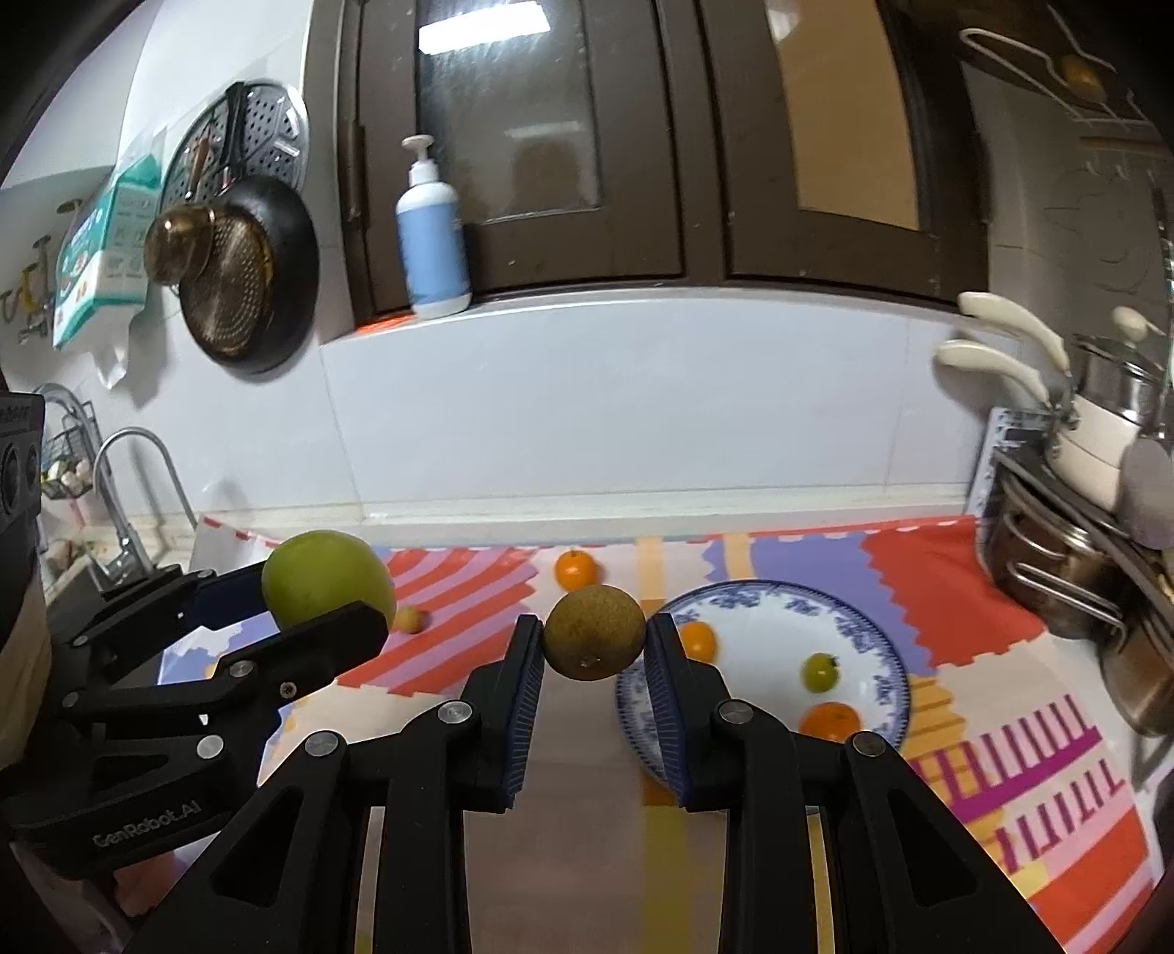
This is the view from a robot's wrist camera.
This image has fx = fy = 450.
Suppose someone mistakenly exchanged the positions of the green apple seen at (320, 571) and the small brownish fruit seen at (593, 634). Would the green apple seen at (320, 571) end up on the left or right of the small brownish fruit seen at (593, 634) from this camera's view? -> right
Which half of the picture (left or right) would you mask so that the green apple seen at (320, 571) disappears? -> left
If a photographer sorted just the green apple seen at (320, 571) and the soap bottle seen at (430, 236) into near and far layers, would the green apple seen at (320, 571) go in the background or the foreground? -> the foreground
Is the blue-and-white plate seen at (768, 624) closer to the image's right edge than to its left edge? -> yes
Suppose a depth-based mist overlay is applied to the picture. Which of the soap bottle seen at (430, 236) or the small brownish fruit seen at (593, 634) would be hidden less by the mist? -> the small brownish fruit
